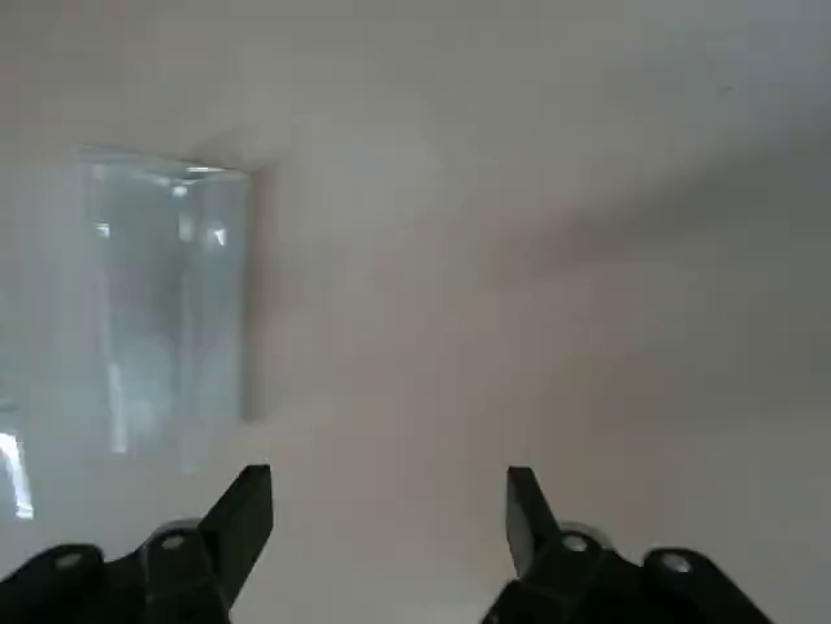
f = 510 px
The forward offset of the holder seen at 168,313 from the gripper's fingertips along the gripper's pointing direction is 11 in.
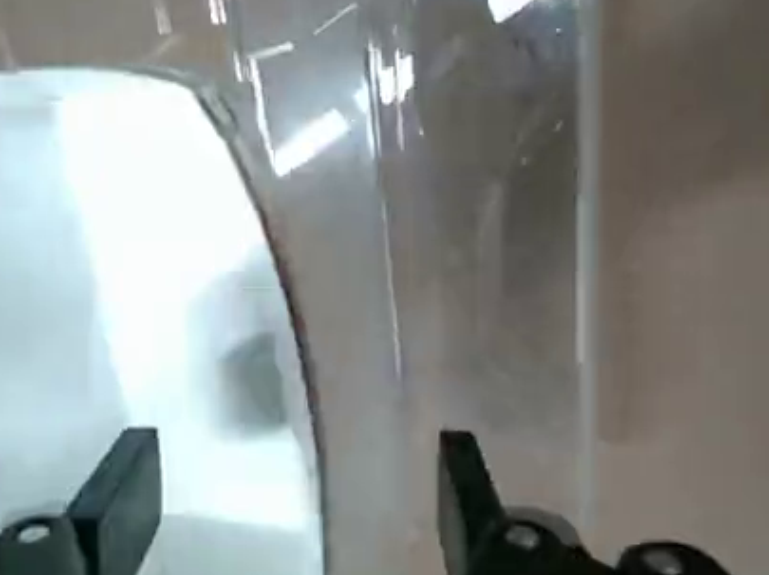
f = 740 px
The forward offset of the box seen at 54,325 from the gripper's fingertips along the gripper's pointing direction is 2 in.
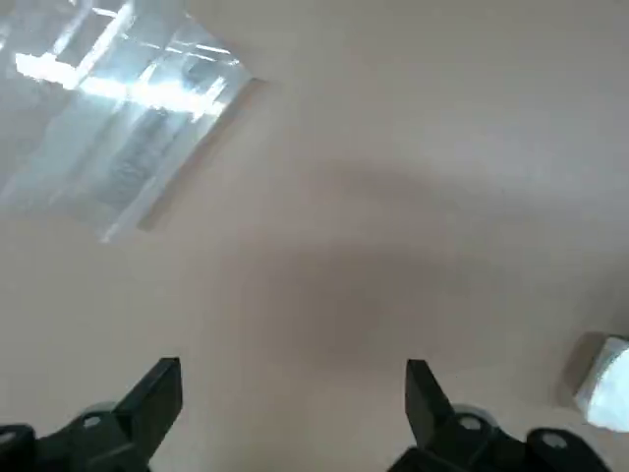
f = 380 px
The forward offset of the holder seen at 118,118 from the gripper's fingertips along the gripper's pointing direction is 11 in.
